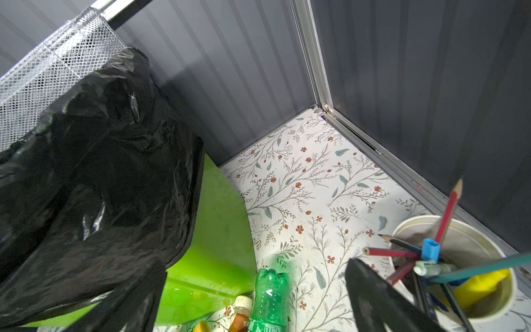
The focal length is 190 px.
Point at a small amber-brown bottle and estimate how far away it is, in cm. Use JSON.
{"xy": [242, 306], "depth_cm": 33.4}
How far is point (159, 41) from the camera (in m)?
0.433
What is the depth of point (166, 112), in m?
0.271
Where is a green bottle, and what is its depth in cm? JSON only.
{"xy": [268, 319], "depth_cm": 28.3}
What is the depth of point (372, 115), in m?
0.436
